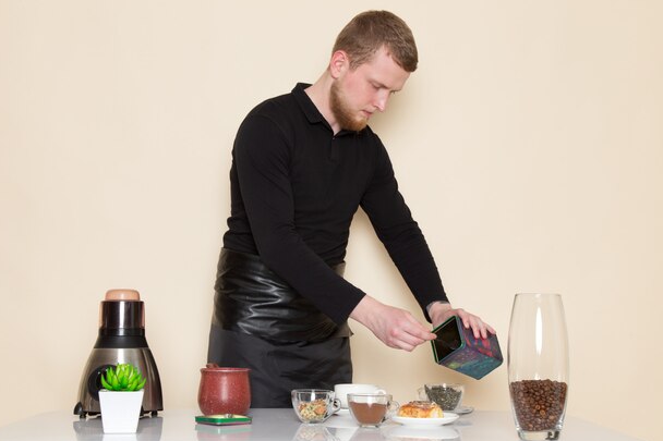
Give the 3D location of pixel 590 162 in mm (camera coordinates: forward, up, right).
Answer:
(2840, 194, 869)

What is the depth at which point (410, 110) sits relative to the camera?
287 centimetres

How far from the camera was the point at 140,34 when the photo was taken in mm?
2864

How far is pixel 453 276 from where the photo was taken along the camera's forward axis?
2.81 metres

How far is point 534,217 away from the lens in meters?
2.83

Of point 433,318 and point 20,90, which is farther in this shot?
point 20,90

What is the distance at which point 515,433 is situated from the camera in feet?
5.41

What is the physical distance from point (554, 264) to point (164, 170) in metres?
1.34

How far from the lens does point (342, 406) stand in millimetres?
1900

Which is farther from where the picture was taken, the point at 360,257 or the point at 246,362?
the point at 360,257

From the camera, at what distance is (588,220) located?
2827mm

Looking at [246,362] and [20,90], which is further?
[20,90]

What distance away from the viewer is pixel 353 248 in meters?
2.85

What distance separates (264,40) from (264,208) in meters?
0.93

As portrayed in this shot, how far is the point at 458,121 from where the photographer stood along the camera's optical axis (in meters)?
2.85

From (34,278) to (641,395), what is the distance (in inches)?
80.7

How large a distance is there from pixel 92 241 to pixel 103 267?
0.10 metres

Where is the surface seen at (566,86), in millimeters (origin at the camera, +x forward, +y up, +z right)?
(2857, 453, 794)

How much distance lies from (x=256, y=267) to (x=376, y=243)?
26.2 inches

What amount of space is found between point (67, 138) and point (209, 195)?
1.70 ft

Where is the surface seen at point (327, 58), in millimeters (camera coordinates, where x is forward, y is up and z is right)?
(2864, 550, -13)
